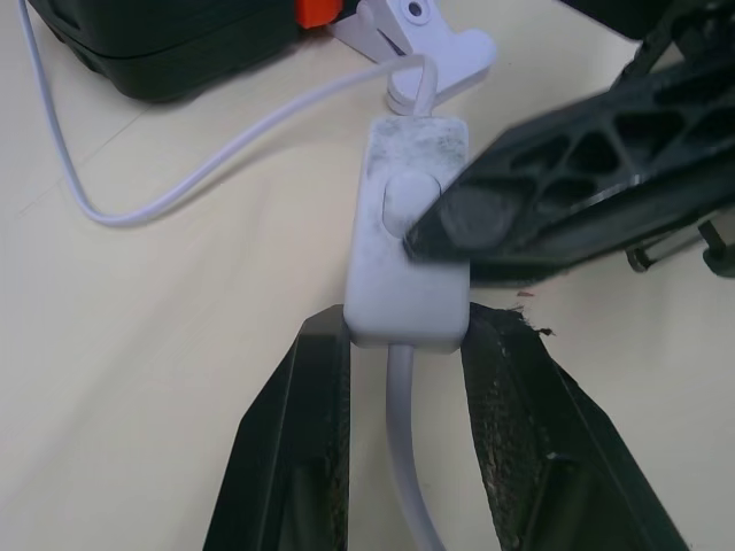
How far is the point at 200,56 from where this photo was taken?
0.214 metres

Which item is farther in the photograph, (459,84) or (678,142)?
(459,84)

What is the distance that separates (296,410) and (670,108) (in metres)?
0.072

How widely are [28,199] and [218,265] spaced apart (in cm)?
9.7

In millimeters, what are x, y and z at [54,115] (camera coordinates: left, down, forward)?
(159, -83, 228)

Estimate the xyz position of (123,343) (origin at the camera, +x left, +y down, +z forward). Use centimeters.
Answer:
(10.0, 2.7, 18.4)

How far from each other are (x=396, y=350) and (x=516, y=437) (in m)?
0.027

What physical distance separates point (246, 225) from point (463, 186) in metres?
0.145

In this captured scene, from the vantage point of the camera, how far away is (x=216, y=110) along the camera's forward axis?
9.31 inches

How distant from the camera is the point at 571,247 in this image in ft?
0.257

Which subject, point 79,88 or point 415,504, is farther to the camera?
point 79,88

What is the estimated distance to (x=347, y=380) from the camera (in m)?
0.078

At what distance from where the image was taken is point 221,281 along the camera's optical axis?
0.199 m

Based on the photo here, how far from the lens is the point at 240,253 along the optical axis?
8.07 inches

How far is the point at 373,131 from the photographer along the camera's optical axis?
0.320 feet

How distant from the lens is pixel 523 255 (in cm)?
8.4

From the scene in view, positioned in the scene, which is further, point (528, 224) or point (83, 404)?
point (83, 404)

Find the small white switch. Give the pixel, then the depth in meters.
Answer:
(400,285), 0.083 meters
